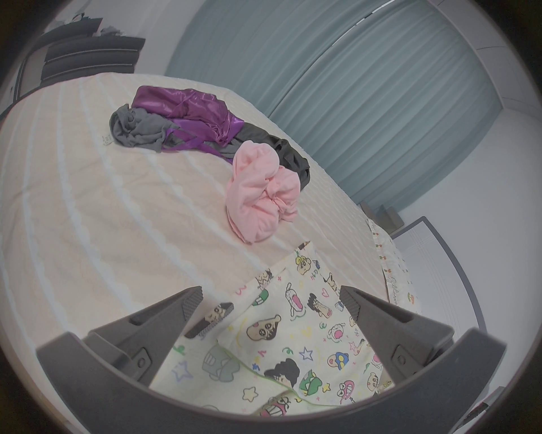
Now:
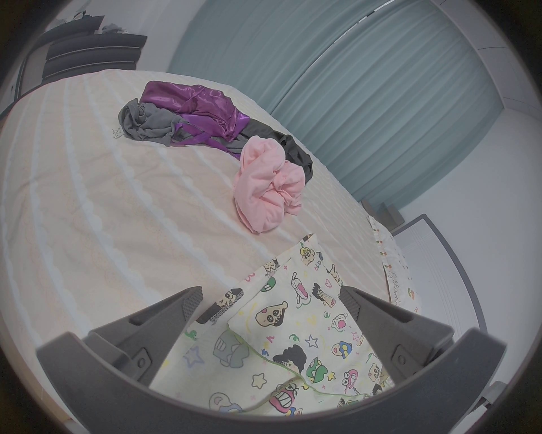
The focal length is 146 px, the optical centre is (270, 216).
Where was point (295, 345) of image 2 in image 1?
[288, 359]
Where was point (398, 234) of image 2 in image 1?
[398, 237]
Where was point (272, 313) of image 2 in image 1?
[264, 326]
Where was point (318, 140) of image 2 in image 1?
[317, 142]
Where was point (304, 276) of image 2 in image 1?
[299, 287]
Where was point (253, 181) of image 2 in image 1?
[244, 190]
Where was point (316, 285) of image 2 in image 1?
[312, 295]
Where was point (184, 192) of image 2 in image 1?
[174, 201]
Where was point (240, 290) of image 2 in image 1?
[231, 304]
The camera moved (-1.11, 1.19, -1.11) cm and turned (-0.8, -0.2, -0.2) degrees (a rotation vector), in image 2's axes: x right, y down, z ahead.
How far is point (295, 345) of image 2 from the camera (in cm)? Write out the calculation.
In image 1: (288, 359)
Lens distortion: too large to triangulate
Estimated depth ≈ 17.0 cm
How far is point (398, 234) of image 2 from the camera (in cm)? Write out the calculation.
In image 1: (398, 237)
Lens distortion: too large to triangulate
Estimated depth ≈ 106.4 cm
